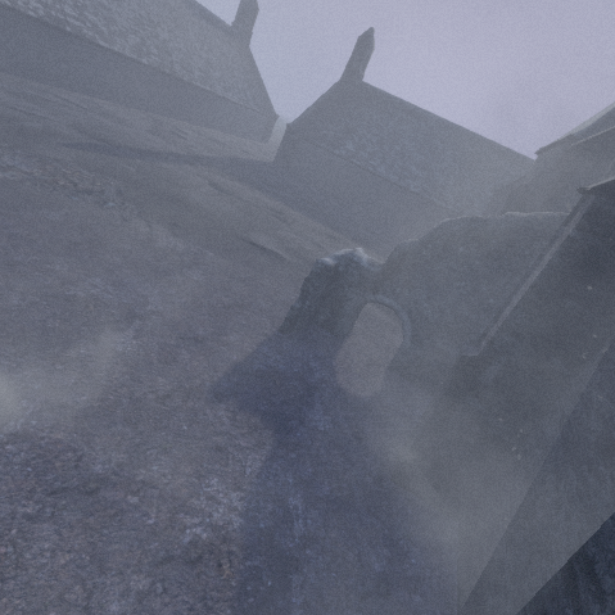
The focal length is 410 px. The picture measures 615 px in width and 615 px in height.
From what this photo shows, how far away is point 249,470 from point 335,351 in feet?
13.7

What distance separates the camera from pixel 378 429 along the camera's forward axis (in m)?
7.24

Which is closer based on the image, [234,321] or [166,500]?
[166,500]

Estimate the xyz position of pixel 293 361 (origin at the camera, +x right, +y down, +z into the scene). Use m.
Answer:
(-0.26, 1.04, 8.09)

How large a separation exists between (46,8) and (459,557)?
29.2 meters

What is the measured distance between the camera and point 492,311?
8238mm

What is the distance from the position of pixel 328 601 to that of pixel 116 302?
568 centimetres

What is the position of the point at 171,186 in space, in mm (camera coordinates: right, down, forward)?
(-4954, -4448, 15251)

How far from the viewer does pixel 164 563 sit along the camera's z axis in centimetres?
405

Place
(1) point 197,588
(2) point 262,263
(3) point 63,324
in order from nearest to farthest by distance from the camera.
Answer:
(1) point 197,588
(3) point 63,324
(2) point 262,263

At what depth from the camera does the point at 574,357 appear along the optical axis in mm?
4867

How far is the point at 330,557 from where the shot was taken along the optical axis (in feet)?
15.6

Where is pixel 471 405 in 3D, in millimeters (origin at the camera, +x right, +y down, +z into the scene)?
(2234, 1315, 5486)

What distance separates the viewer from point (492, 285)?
8.14 m

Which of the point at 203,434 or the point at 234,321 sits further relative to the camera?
the point at 234,321

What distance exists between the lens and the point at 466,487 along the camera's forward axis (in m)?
5.81

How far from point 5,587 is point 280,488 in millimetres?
2751

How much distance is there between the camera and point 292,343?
868 cm

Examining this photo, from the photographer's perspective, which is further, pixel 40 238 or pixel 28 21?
pixel 28 21

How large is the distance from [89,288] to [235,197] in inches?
450

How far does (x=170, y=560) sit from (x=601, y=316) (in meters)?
5.32

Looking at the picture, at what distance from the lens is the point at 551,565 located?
11.7ft

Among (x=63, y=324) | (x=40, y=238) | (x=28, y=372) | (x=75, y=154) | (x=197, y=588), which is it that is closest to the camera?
(x=197, y=588)
